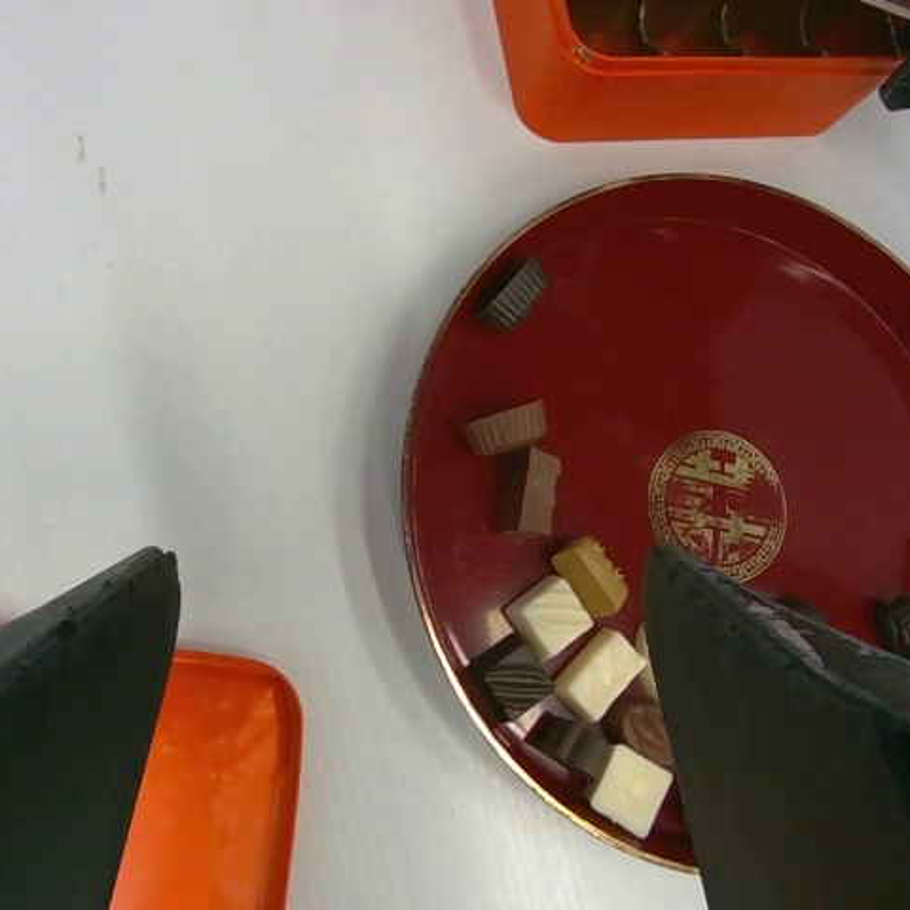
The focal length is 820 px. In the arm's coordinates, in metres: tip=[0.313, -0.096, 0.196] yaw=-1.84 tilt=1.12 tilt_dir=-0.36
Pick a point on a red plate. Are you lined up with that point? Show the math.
Red plate: pixel (738, 349)
Spot straight below the gripper: (323, 607)
Error right in the picture ≈ 0.193 m
Error up in the picture ≈ 0.121 m
Picture right, in the arm's axes = (cos(yaw), sin(yaw)) = (cos(-1.84), sin(-1.84)) = (-0.266, -0.964)
Picture up, in the arm's axes = (-sin(yaw), cos(yaw)) = (0.964, -0.266)
Move = error right × picture right + error up × picture up = 0.193 × (-0.266, -0.964) + 0.121 × (0.964, -0.266) = (0.065, -0.218) m
Target = tip + move = (0.313, -0.096) + (0.065, -0.218) = (0.378, -0.314) m
Distance to move = √(0.065² + (-0.218)²) = 0.227 m
Lined up (within 0.02 m)? 0.227 ≥ 0.02, so no
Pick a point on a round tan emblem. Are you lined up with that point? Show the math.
Round tan emblem: pixel (715, 493)
Spot straight below the gripper: (323, 607)
Error right in the picture ≈ 0.175 m
Error up in the picture ≈ 0.051 m
Picture right, in the arm's axes = (cos(yaw), sin(yaw)) = (cos(-1.84), sin(-1.84)) = (-0.266, -0.964)
Picture up, in the arm's axes = (-sin(yaw), cos(yaw)) = (0.964, -0.266)
Move = error right × picture right + error up × picture up = 0.175 × (-0.266, -0.964) + 0.051 × (0.964, -0.266) = (0.003, -0.182) m
Target = tip + move = (0.313, -0.096) + (0.003, -0.182) = (0.316, -0.278) m
Distance to move = √(0.003² + (-0.182)²) = 0.182 m
Lined up (within 0.02 m)? 0.182 ≥ 0.02, so no
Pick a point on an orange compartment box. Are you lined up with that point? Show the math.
Orange compartment box: pixel (592, 95)
Spot straight below the gripper: (323, 607)
Error right in the picture ≈ 0.109 m
Error up in the picture ≈ 0.220 m
Picture right, in the arm's axes = (cos(yaw), sin(yaw)) = (cos(-1.84), sin(-1.84)) = (-0.266, -0.964)
Picture up, in the arm's axes = (-sin(yaw), cos(yaw)) = (0.964, -0.266)
Move = error right × picture right + error up × picture up = 0.109 × (-0.266, -0.964) + 0.220 × (0.964, -0.266) = (0.183, -0.164) m
Target = tip + move = (0.313, -0.096) + (0.183, -0.164) = (0.496, -0.260) m
Distance to move = √(0.183² + (-0.164)²) = 0.246 m
Lined up (within 0.02 m)? 0.246 ≥ 0.02, so no
